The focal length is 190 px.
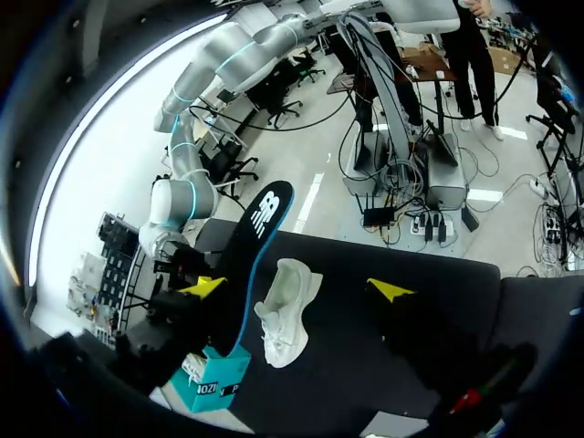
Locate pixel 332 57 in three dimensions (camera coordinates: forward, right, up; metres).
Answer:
(3.752, 1.000, 4.193)

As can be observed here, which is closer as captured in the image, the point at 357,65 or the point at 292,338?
the point at 292,338

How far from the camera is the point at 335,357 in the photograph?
1.155ft

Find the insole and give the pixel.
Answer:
[260, 251]

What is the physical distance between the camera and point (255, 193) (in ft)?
7.237

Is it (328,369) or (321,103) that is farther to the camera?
(321,103)

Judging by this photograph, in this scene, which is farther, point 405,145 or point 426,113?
point 426,113

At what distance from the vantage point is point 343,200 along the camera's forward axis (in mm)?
1471

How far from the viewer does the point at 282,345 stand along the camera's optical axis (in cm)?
36.8

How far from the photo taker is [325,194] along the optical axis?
5.289 feet

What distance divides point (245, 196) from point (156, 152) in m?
1.838

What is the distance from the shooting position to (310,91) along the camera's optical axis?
2.964 meters

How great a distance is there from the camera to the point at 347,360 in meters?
0.333

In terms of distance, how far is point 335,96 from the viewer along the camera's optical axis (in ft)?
7.999

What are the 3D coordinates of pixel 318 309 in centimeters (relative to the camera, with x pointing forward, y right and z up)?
(43.6, 6.0, -23.6)

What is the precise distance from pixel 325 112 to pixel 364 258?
7.875 ft

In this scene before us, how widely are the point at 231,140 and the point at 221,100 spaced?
2.939ft

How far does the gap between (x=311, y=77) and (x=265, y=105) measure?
1.586m
